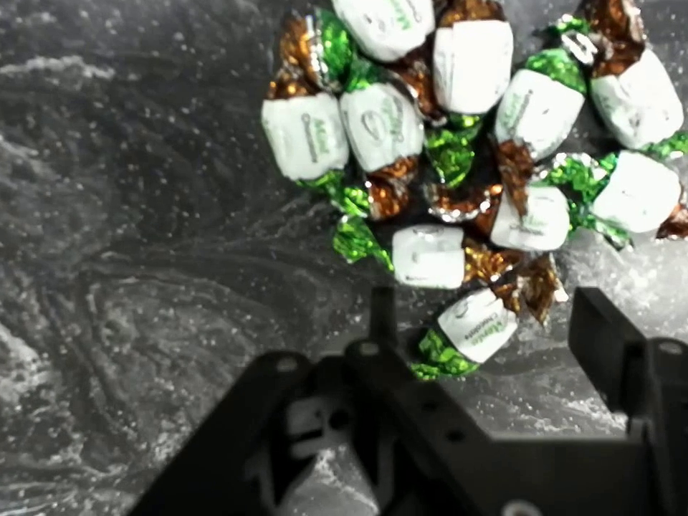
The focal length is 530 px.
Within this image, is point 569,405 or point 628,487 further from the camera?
point 569,405

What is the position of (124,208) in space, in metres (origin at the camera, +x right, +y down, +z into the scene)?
(-0.066, -0.015, 0.166)

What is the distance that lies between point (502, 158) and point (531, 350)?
0.261ft

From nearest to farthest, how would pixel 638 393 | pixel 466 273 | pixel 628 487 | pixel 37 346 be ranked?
1. pixel 628 487
2. pixel 638 393
3. pixel 466 273
4. pixel 37 346

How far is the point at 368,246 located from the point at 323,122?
3.9 centimetres

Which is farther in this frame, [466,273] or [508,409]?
[508,409]

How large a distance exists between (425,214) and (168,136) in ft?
0.256

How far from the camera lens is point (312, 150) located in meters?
0.141

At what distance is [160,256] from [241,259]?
0.025m

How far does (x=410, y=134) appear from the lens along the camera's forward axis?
13.8cm

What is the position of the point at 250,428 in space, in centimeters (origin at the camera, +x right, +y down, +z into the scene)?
(-1.7, 3.1, 9.7)

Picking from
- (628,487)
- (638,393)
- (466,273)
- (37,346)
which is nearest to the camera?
(628,487)

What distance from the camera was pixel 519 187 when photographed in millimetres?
136

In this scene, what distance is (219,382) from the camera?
19.4 centimetres

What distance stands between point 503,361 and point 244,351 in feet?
0.302

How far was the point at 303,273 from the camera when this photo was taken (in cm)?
17.3

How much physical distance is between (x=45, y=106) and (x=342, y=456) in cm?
15.5

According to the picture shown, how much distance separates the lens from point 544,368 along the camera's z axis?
186 mm

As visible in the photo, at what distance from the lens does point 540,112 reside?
0.131 metres

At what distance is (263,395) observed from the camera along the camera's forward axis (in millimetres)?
106

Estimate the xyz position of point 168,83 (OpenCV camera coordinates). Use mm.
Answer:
(-48, -48, 149)

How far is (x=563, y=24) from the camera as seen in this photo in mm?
132

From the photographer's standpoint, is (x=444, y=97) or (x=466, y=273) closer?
(x=444, y=97)
